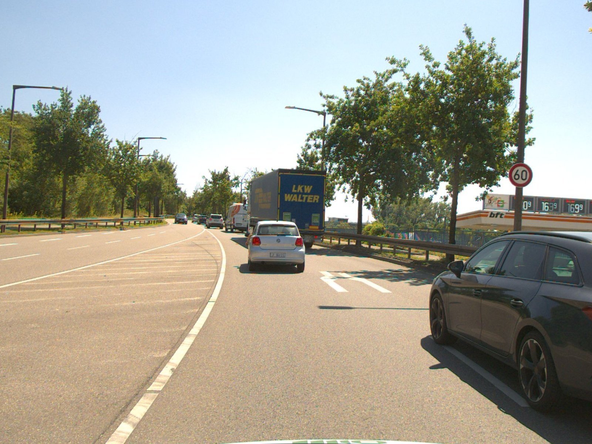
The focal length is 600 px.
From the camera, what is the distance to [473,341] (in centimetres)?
653

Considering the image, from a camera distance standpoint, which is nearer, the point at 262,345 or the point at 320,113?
the point at 262,345

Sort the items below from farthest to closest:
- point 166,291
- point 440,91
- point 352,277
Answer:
point 440,91, point 352,277, point 166,291

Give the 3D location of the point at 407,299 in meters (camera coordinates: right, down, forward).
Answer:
(2.23, 1.48, 11.89)

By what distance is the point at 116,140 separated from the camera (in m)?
52.5

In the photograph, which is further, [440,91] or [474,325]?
[440,91]

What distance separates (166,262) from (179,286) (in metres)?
6.84

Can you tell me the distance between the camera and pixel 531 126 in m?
19.8

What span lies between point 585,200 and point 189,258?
28753 millimetres

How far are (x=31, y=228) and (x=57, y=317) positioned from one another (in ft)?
121

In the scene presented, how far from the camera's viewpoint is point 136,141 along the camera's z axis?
5627cm

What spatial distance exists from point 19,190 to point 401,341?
52.0 meters

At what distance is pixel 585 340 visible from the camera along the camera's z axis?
4.32 metres

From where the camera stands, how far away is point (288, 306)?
35.2ft

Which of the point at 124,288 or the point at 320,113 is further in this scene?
the point at 320,113

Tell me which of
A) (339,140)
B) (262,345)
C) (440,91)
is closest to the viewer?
(262,345)

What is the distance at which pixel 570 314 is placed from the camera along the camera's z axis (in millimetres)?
4518

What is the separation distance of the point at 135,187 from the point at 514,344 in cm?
6500

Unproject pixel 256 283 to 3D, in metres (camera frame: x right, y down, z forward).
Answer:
(-0.94, 1.40, 14.28)

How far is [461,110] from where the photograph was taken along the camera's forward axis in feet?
66.3

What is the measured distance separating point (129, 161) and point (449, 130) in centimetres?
4082

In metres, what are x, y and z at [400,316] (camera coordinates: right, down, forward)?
(1.71, 1.48, 9.76)

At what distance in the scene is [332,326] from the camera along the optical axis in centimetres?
868
